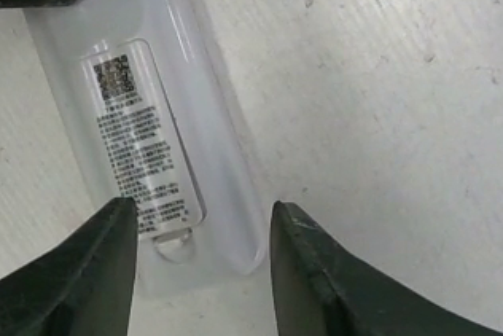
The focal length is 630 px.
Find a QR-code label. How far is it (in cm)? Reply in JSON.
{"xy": [115, 78], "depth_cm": 18.1}
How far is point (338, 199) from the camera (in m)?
0.198
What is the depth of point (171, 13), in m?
0.184
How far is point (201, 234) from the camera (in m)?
0.185
